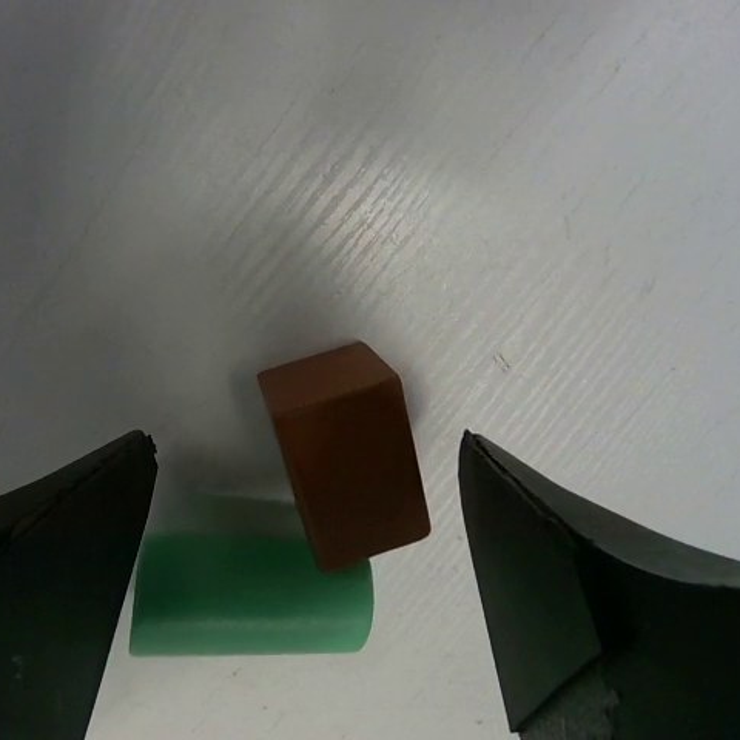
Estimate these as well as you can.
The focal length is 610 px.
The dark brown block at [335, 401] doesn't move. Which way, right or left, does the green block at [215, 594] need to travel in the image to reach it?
right
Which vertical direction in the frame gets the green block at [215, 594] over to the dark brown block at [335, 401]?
up
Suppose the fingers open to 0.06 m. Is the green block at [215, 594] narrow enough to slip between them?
yes
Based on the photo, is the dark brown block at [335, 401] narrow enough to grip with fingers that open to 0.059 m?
yes
